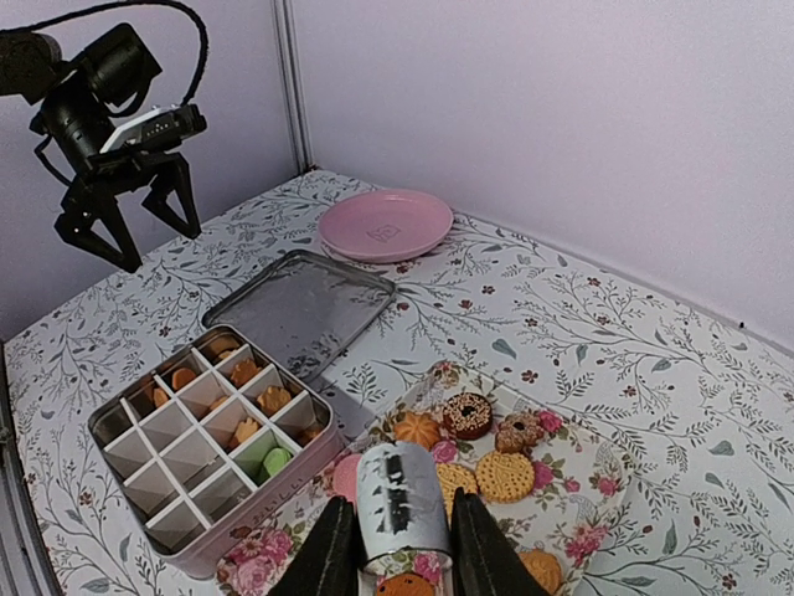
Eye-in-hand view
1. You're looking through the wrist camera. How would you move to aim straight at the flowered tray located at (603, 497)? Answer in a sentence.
Lining up the fingers on the flowered tray located at (603, 497) means moving them 16.7 centimetres to the right and 18.7 centimetres down.
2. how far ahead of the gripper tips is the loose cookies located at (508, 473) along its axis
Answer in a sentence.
Along where the gripper points, the separation between its tips and the loose cookies located at (508, 473) is 15.8 centimetres.
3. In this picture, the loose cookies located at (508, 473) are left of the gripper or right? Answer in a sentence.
Relative to the gripper, the loose cookies located at (508, 473) are on the right.
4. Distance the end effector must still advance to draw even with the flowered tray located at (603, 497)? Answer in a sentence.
The remaining forward travel before the fingers are even with the flowered tray located at (603, 497) is 13.1 centimetres.
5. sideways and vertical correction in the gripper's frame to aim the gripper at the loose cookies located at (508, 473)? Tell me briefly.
Go 8.7 centimetres to the right and 17.4 centimetres down.
